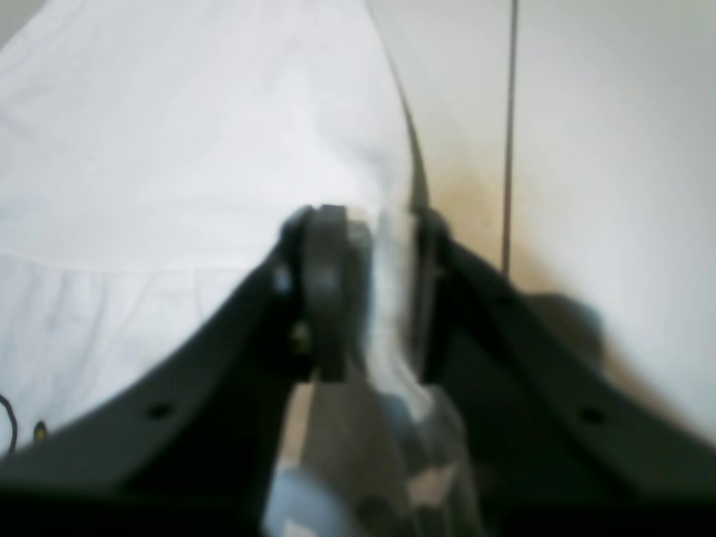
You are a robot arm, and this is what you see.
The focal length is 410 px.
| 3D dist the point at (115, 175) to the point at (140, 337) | 6.0 cm |
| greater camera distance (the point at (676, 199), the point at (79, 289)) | The point at (79, 289) |
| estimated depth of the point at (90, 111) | 15.7 cm |
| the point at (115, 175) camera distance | 15.2 cm |
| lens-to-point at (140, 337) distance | 14.3 cm |
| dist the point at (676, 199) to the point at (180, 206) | 14.0 cm |
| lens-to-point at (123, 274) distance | 14.8 cm |
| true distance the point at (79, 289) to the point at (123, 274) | 2.2 cm |
